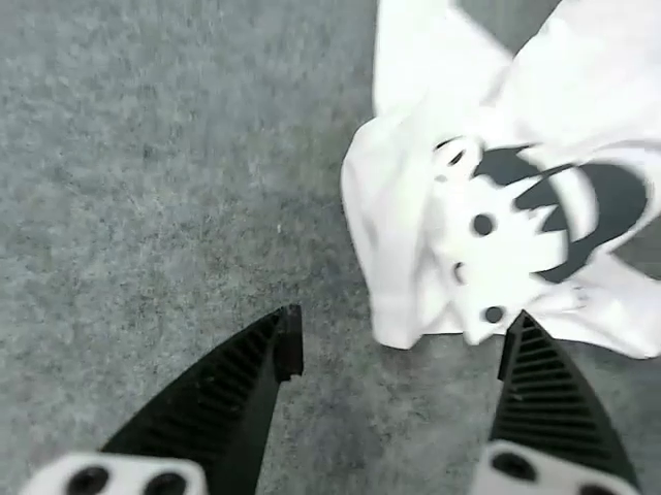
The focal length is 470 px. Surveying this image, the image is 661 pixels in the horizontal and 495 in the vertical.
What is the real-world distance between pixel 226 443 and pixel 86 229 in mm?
143

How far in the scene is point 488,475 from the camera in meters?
0.071

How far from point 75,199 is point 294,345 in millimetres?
128

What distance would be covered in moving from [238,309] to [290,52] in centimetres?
13.7

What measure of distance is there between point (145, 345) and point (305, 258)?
7.7cm

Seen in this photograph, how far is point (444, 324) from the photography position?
221 millimetres

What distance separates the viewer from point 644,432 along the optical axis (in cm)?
24.3

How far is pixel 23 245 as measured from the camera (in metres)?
0.187

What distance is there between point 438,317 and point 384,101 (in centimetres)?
11.4

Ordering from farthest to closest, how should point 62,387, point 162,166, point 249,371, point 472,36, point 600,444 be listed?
point 472,36 → point 162,166 → point 62,387 → point 249,371 → point 600,444

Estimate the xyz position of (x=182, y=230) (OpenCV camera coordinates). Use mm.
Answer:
(-59, -5, 206)

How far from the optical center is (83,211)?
197 millimetres

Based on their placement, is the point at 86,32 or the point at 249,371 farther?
the point at 86,32

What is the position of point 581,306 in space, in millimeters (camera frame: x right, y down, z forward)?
(127, 31, 227)

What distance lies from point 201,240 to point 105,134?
0.208 feet

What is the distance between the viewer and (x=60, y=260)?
19.0 cm

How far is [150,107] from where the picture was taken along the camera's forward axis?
0.711 ft

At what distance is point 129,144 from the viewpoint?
0.210 meters

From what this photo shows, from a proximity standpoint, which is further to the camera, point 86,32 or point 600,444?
point 86,32

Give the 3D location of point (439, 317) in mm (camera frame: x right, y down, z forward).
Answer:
(56, 35, 218)

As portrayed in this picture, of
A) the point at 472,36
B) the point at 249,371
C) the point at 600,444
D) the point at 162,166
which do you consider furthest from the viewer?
the point at 472,36

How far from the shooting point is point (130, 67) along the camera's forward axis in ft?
0.720

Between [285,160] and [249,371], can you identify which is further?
[285,160]
